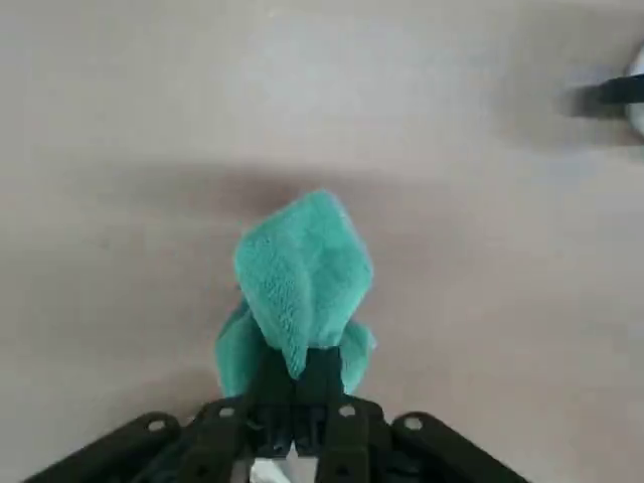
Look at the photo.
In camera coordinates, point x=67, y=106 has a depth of 25.8 centimeters.
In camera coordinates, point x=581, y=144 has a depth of 28.6 centimeters.
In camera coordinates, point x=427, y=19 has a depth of 25.7 centimeters.
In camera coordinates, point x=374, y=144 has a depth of 27.7 centimeters.
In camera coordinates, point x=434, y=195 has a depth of 29.0 centimeters.
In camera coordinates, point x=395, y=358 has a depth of 32.8 centimeters.
